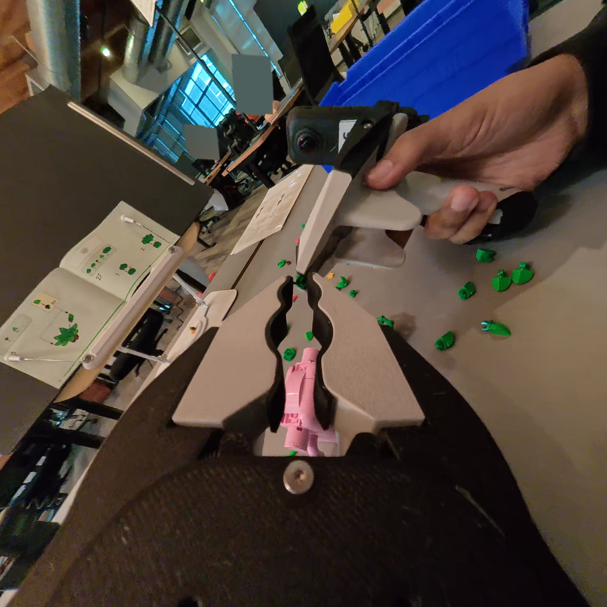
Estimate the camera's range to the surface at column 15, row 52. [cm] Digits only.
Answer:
319.4
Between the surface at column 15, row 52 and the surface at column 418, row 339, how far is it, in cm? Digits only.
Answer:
572.4
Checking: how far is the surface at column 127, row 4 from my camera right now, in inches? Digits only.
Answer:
160.2
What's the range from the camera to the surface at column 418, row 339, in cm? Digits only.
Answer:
20.2
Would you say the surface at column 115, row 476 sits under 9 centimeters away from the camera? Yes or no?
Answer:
Yes
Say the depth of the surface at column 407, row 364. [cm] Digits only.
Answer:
8.0
